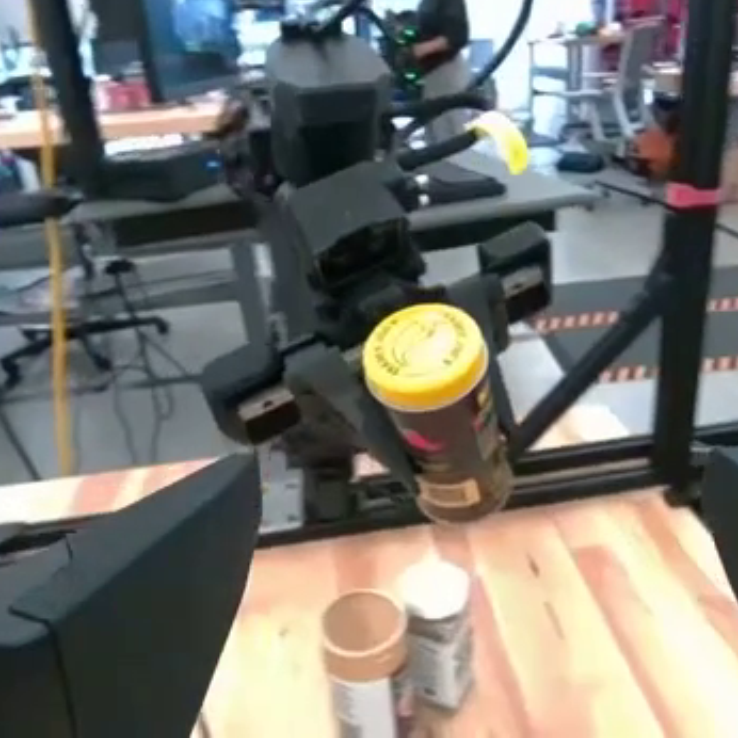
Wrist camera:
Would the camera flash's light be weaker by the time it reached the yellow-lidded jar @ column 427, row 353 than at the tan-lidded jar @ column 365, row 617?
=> no
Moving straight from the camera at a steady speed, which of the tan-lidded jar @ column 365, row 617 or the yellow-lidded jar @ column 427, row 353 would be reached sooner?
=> the yellow-lidded jar
